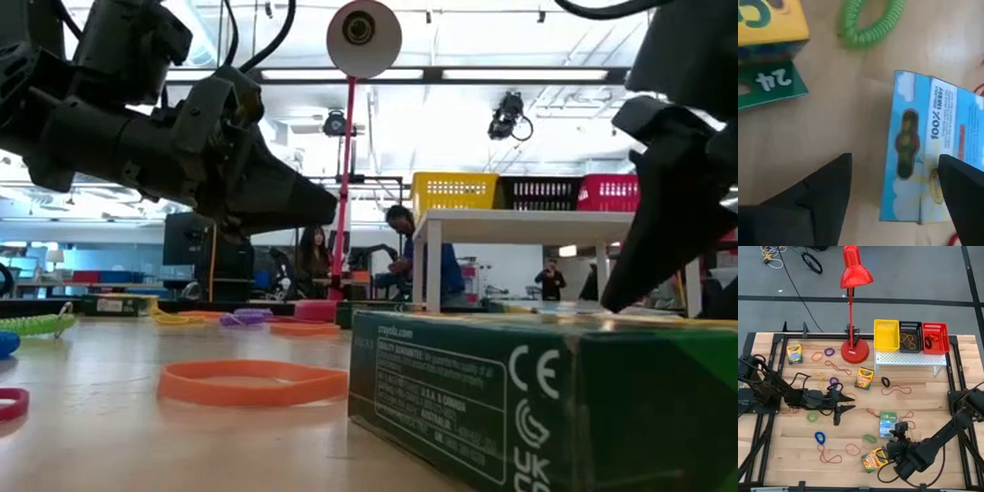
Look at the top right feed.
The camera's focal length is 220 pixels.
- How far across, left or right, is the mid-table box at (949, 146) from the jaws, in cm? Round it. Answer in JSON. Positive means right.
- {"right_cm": 3}
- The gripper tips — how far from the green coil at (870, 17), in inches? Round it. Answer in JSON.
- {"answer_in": 3}
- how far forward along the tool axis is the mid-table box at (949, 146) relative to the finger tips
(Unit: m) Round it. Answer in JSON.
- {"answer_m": 0.01}
